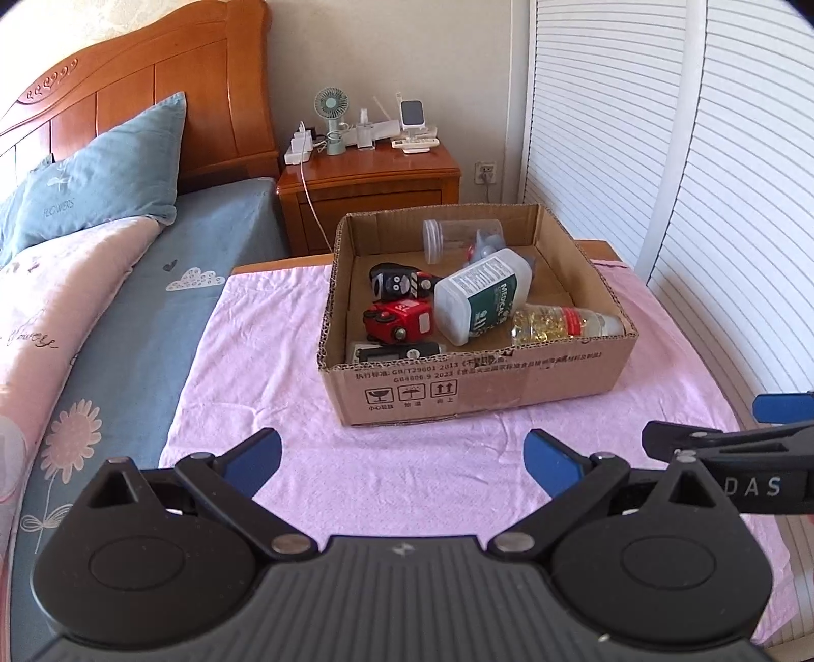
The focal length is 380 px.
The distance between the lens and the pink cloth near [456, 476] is 277 mm.
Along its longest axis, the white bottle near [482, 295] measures 99 mm.
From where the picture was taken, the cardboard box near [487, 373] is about 273 mm away.
